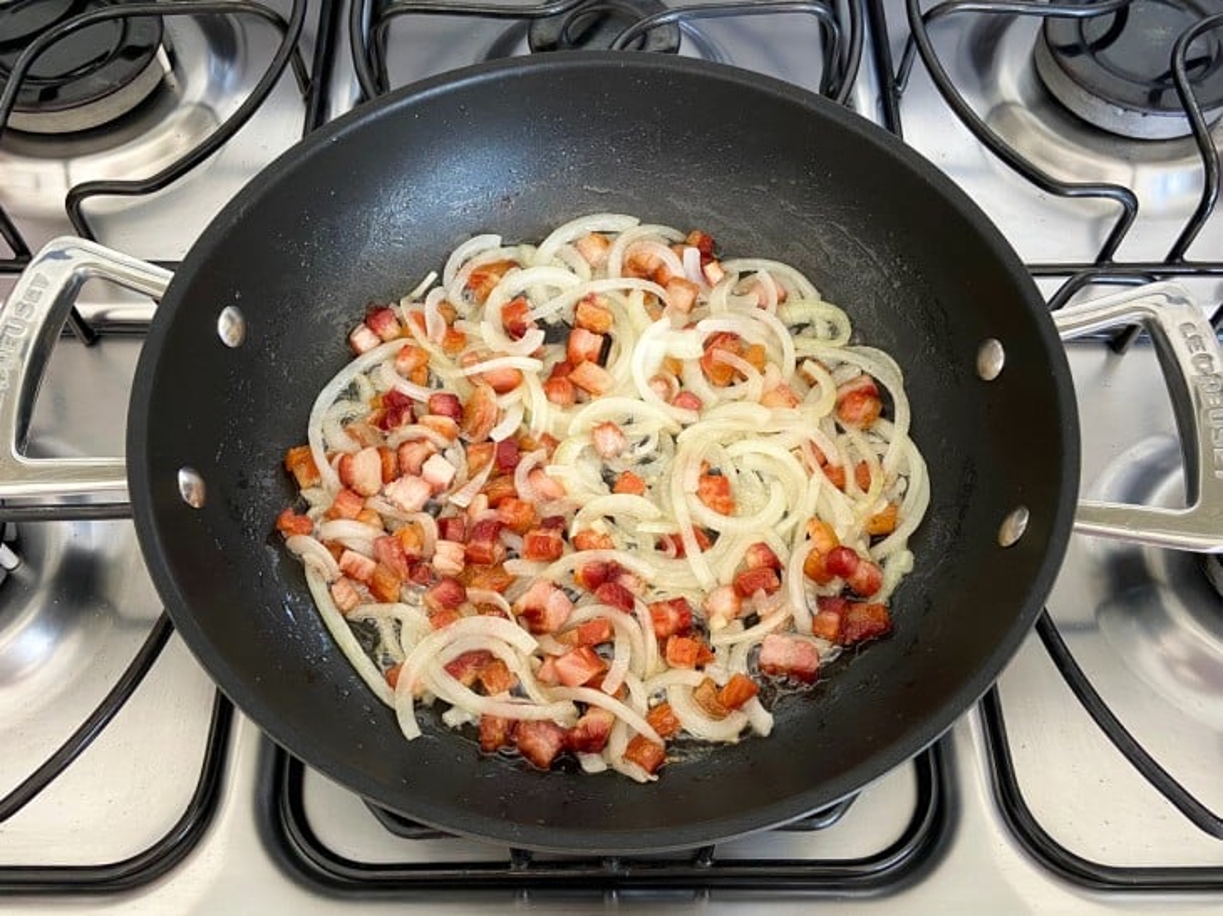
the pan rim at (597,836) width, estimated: 29 centimeters
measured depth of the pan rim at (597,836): 49 centimeters
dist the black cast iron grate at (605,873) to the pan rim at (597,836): 5 centimeters
